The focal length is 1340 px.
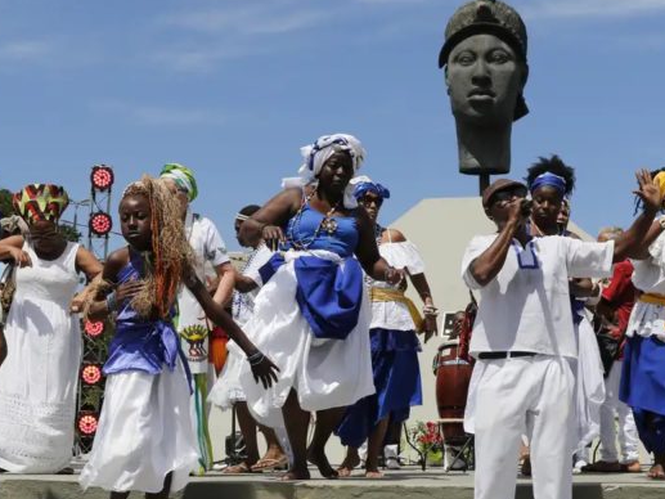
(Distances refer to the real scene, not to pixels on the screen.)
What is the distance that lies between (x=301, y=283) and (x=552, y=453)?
197 cm

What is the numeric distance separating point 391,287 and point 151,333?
8.43 feet

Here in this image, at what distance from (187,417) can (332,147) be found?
1.79 m

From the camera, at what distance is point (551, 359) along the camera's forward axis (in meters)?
6.30

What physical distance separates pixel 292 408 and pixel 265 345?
396mm

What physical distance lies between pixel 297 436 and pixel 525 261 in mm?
2000

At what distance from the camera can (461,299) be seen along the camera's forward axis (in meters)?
20.0

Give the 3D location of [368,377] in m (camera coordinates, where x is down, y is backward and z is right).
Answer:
(0.74, -7.72, 0.21)

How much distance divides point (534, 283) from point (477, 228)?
14.3 meters

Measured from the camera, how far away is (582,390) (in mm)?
8962

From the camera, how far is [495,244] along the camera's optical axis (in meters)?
6.22

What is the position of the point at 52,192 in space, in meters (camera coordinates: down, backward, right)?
(-0.37, -8.85, -1.83)

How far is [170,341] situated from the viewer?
22.7 feet

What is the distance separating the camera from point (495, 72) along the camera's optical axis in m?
17.8

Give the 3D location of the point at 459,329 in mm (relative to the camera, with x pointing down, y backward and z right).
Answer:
(684, -11394, 1083)

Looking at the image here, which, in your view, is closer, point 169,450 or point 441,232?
point 169,450

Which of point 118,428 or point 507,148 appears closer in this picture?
point 118,428

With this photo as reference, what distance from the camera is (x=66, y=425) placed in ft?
30.1

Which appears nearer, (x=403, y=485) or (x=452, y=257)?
(x=403, y=485)

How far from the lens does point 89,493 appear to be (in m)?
7.86

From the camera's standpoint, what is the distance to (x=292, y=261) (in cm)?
765

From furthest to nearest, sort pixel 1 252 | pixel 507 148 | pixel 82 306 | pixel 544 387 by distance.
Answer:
pixel 507 148, pixel 1 252, pixel 82 306, pixel 544 387

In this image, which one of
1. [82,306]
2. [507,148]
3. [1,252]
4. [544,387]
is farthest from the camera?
[507,148]
